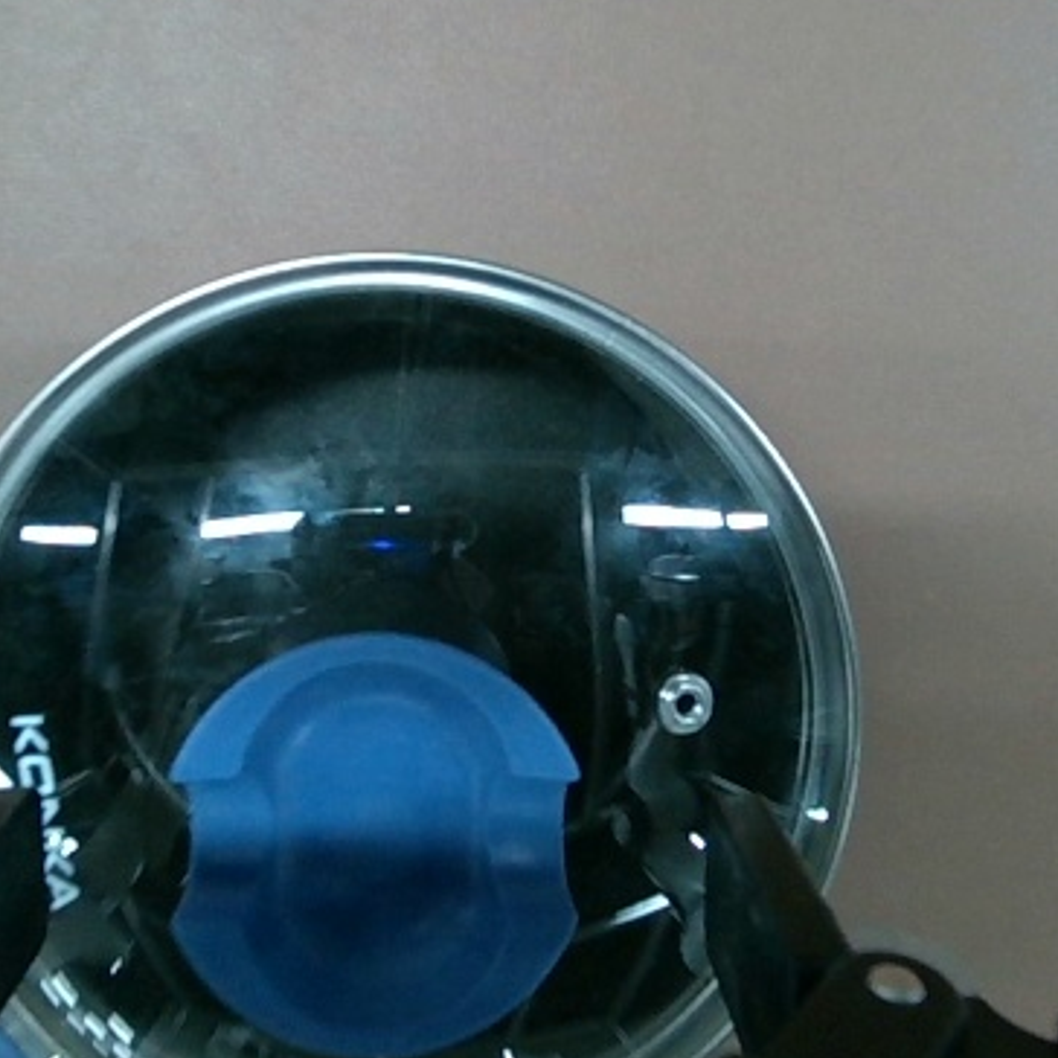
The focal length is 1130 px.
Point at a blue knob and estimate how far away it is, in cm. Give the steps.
Pixel: (370, 841)
Endpoints: (190, 845), (562, 845)
Apparent size = 562 - 190 = 372 px
True size: about 5.2 cm
Distance from the camera = focal length * true size / apparent size = 1130 * 5.2 / 372 = 15.8 cm
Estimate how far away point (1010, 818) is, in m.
0.297
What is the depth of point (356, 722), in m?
0.158
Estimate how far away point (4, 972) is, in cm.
13.6
